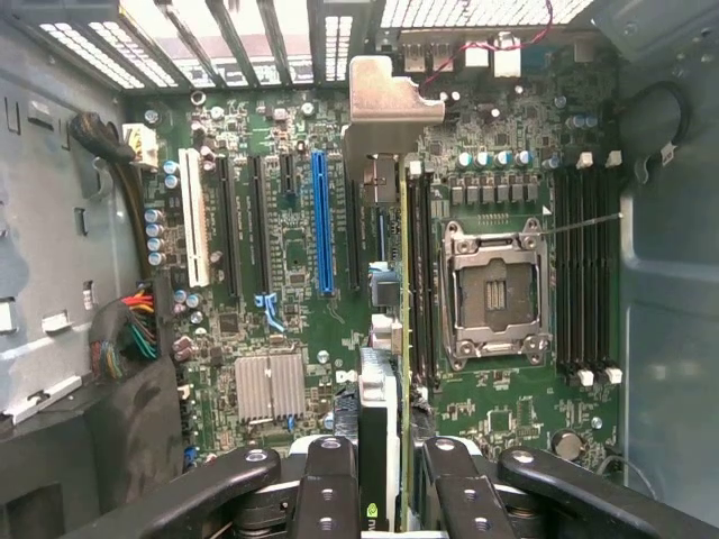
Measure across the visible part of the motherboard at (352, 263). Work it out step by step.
Real size: about 31.3 cm
Edge pixels: (155, 267), (615, 259)
Size in pixels = sqrt((615 - 155)^2 + (267 - 259)^2) = 460 px
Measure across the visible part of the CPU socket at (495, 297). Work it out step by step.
Real size: about 8.4 cm
Edge pixels: (493, 234), (498, 355)
Size in pixels = sqrt((498 - 493)^2 + (355 - 234)^2) = 121 px
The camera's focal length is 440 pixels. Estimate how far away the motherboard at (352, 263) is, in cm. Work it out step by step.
Distance from the camera = focal length * real size / size in pixels = 440 * 31.3 / 460 = 29.9 cm
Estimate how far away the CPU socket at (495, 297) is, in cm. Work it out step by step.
Distance from the camera = focal length * real size / size in pixels = 440 * 8.4 / 121 = 30.5 cm
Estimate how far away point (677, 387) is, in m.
0.265
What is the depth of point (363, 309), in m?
0.301
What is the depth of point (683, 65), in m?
0.243
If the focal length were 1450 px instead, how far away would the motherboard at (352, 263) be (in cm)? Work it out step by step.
Distance from the camera = focal length * real size / size in pixels = 1450 * 31.3 / 460 = 98.7 cm
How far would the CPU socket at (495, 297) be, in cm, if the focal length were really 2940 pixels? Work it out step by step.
Distance from the camera = focal length * real size / size in pixels = 2940 * 8.4 / 121 = 204.1 cm
